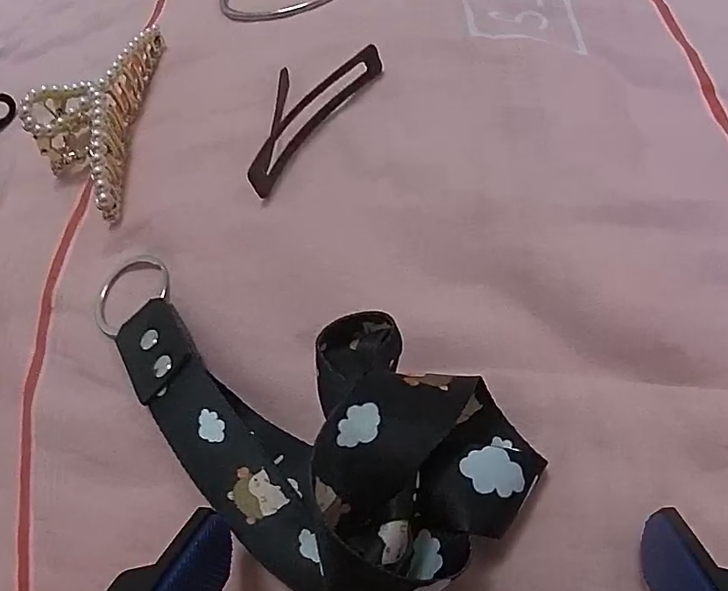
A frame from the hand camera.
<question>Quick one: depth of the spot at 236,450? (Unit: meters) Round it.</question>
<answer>0.13 meters.</answer>
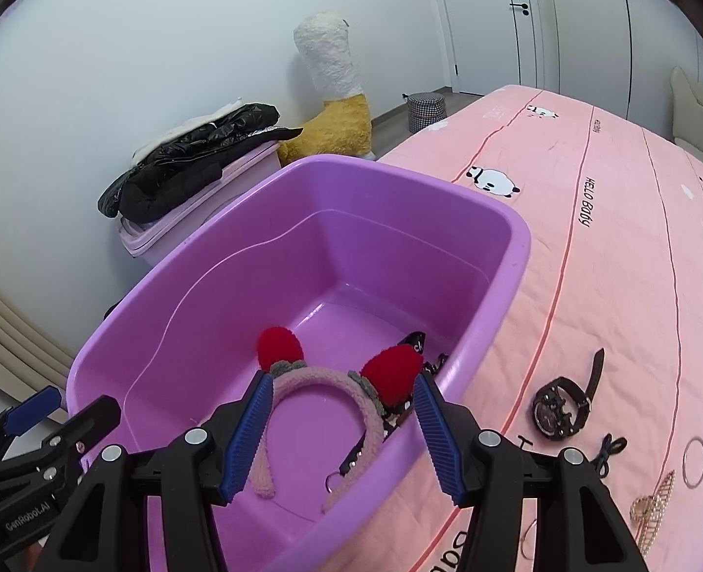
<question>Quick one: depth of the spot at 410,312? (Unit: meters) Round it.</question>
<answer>0.36 meters.</answer>
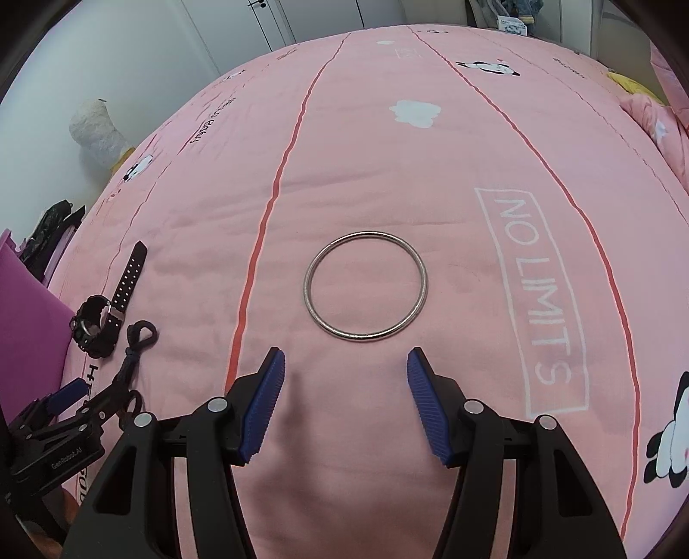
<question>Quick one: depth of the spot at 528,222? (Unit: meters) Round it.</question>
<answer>0.14 meters.</answer>
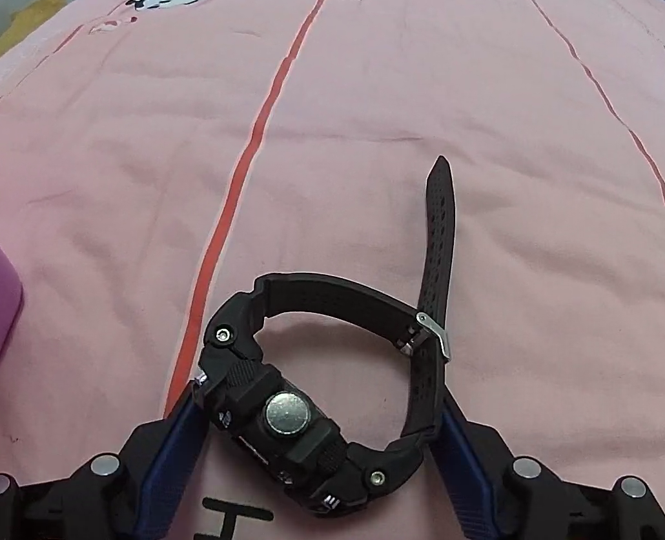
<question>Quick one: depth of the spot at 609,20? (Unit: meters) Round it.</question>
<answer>0.39 meters.</answer>
